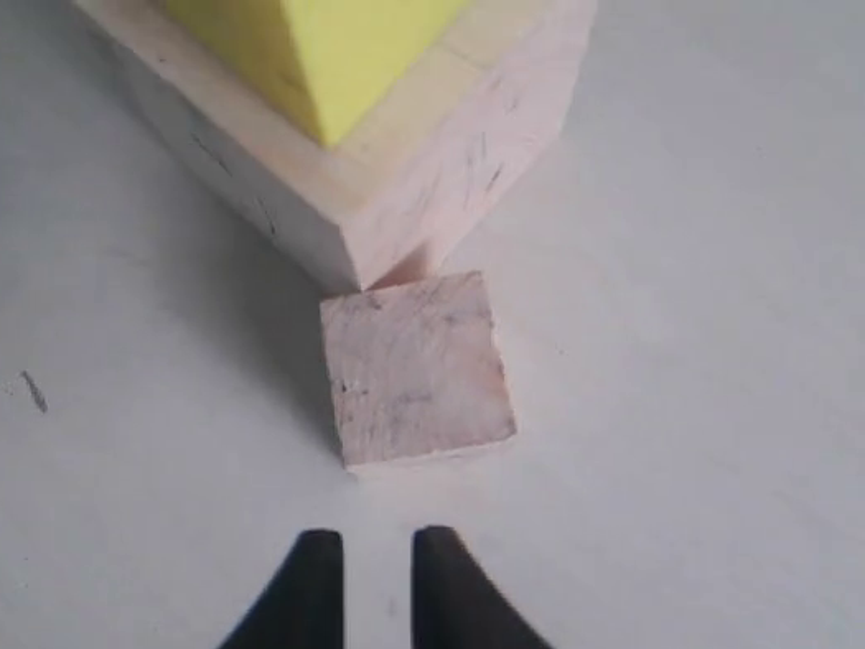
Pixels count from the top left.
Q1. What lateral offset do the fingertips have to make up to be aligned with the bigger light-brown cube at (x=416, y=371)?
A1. 0.010 m to the right.

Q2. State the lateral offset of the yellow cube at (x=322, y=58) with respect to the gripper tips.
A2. 0.008 m to the left.

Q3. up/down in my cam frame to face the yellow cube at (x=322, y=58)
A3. Up.

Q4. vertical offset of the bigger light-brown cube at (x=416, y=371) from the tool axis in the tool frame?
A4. 0.010 m up.

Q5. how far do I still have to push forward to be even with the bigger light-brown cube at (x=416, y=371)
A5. 0.066 m.

